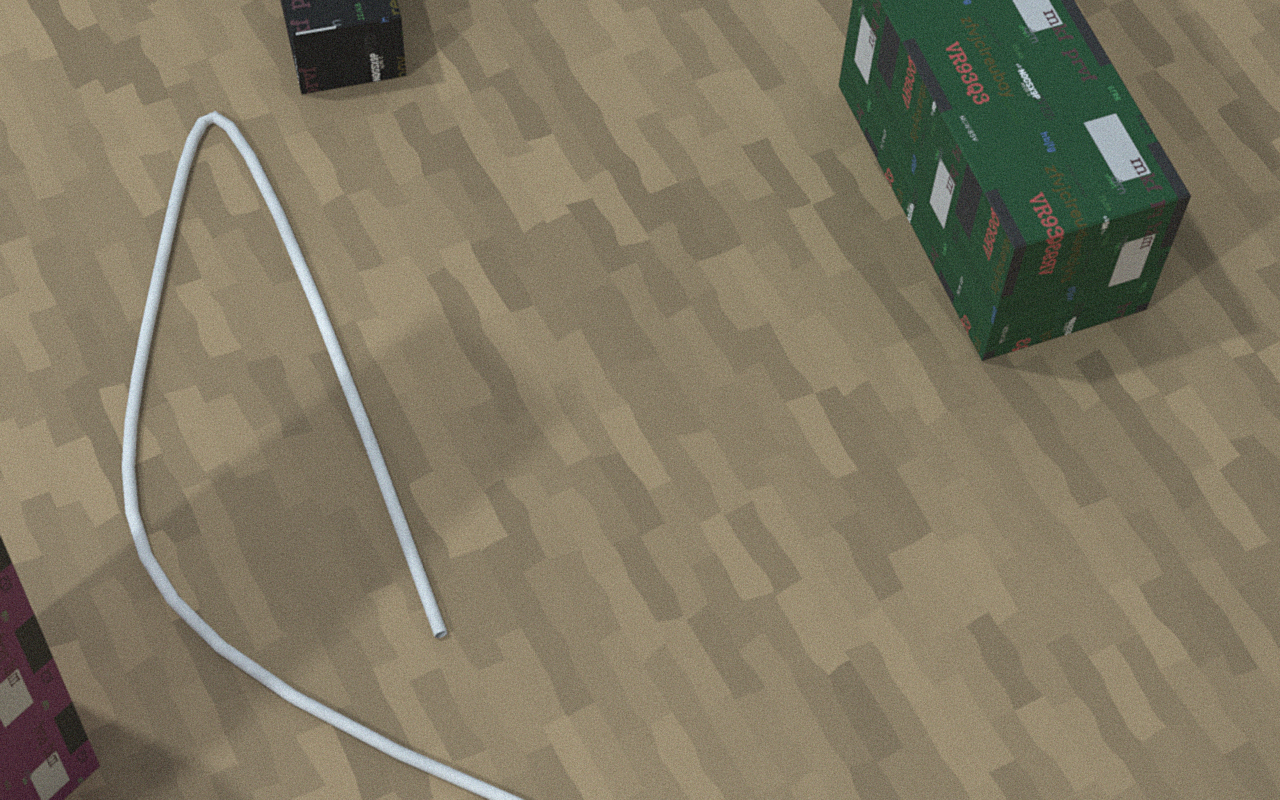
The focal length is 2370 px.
Where along the depth axis is the box located at (x=1014, y=161), counting from the camera? Report lengths in inches. No need to be exact. Write numbers in words.
Answer: Thirty-three inches
Where along the depth axis is point (x=425, y=87), counting from the camera? Report lengths in inches. No need to be exact. Write numbers in words.
Answer: Thirty-seven inches
Where along the depth axis is point (x=65, y=640), counting from the camera? Report lengths in inches. No need to be exact. Write numbers in words.
Answer: Thirty-two inches
Where along the depth axis is point (x=941, y=111), counting from the camera? Report lengths in inches. No need to be exact. Write numbers in words.
Answer: Thirty-three inches
Where along the depth axis is point (x=578, y=284), counting from the camera? Report lengths in inches. No need to be exact. Write numbers in words.
Answer: Thirty-five inches
Where along the depth axis is point (x=865, y=60), counting from the camera? Report lengths in inches. No need to be exact. Write numbers in words.
Answer: Thirty-six inches
